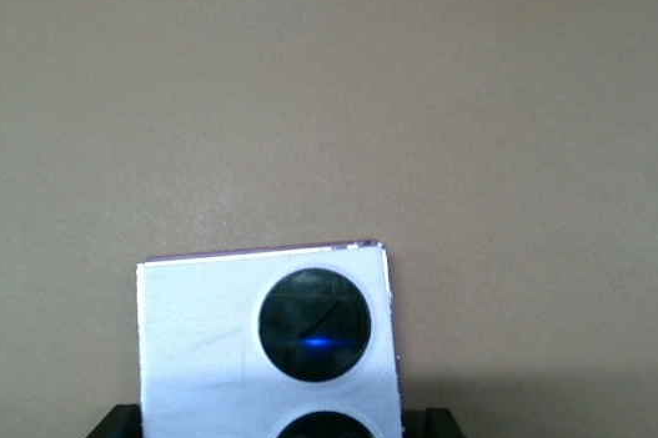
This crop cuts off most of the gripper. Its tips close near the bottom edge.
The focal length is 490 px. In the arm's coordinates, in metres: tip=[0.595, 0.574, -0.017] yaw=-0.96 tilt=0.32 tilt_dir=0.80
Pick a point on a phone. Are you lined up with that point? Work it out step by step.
Phone: at (272, 404)
Spot straight below the gripper: (287, 419)
Offset right in the picture ≈ -0.001 m
Offset up in the picture ≈ 0.008 m
Picture right, in the arm's axes = (cos(yaw), sin(yaw)) = (cos(-0.96), sin(-0.96)) = (0.574, -0.819)
Picture up, in the arm's axes = (-sin(yaw), cos(yaw)) = (0.819, 0.574)
Move = offset right · picture right + offset up · picture up = -0.001 · (0.574, -0.819) + 0.008 · (0.819, 0.574) = (0.006, 0.005) m
Target = tip + move = (0.595, 0.574) + (0.006, 0.005) = (0.601, 0.579) m
Distance to move = √(0.006² + 0.005²) = 0.008 m
Lined up (within 0.02 m)? 0.008 < 0.02, so yes
